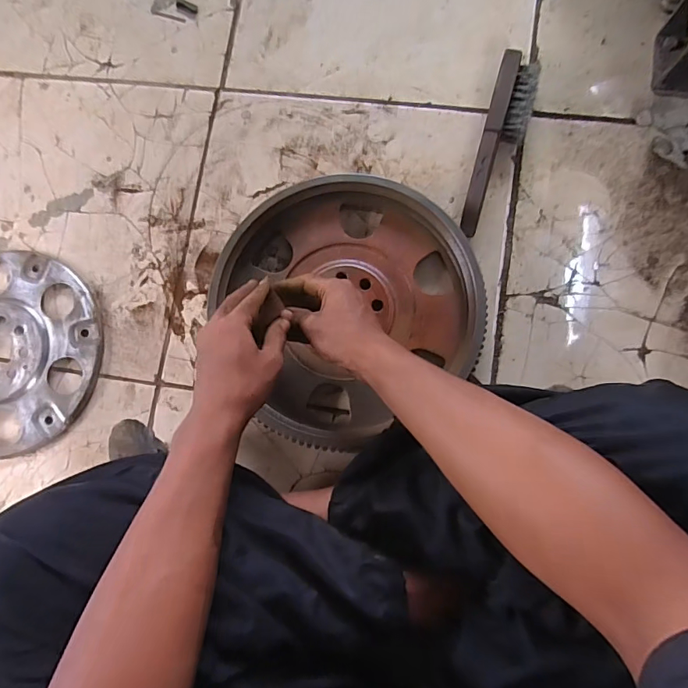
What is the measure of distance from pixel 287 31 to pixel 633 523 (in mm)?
678

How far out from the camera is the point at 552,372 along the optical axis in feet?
1.73

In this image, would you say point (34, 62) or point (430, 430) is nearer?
point (430, 430)

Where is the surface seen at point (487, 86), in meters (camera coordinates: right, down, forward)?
(0.182, -0.326, 0.570)

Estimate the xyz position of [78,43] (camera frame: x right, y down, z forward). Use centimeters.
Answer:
(-37.6, -42.6, 63.7)

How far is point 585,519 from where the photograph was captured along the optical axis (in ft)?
0.86

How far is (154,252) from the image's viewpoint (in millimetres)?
592

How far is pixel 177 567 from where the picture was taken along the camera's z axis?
1.031 ft

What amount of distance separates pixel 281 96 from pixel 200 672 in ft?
2.08

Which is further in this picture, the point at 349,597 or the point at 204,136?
the point at 204,136

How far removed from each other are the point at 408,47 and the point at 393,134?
11.9 centimetres

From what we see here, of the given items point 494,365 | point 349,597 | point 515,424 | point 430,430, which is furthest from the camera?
point 494,365

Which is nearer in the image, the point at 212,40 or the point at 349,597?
the point at 349,597

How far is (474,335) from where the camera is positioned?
0.50 m

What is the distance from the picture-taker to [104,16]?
2.082 ft

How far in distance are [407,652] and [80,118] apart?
0.76m

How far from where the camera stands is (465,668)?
339mm

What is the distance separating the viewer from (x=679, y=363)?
515mm

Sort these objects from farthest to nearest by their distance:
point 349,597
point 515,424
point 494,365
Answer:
1. point 494,365
2. point 349,597
3. point 515,424

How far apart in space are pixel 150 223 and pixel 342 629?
525 millimetres

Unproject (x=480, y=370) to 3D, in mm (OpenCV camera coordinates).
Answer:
(163, 31, 538)

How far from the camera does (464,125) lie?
0.57 m

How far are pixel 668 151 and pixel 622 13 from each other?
203 mm
